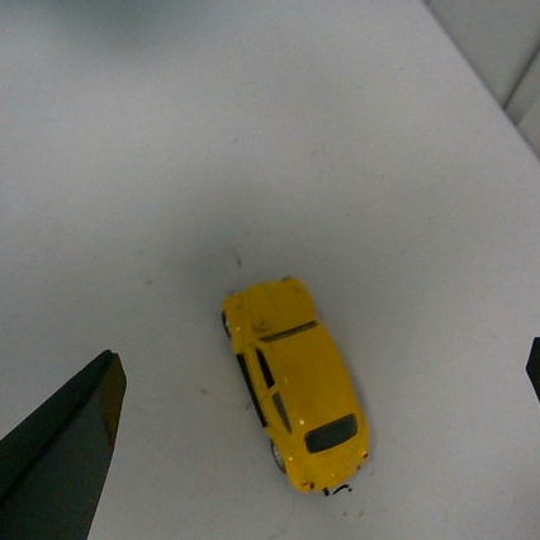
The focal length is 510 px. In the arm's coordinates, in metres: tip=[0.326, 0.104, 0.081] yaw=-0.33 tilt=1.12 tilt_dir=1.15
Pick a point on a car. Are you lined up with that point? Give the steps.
Car: pixel (298, 382)
Going straight down, the gripper lands at: (212, 477)
Gap right in the picture: about 0.032 m
Gap up in the picture: about 0.035 m
Picture right, in the arm's axes = (cos(yaw), sin(yaw)) = (cos(-0.33), sin(-0.33)) = (0.946, -0.324)
Picture up, in the arm's axes = (-sin(yaw), cos(yaw)) = (0.324, 0.946)
Move = gap right * picture right + gap up * picture up = 0.032 * (0.946, -0.324) + 0.035 * (0.324, 0.946) = (0.042, 0.023) m
New position = tip + move = (0.326, 0.104) + (0.042, 0.023) = (0.368, 0.127) m
Distance to move = sqrt(0.042^2 + 0.023^2) = 0.048 m
Lined up (within 0.02 m)? 0.048 >= 0.02, so no
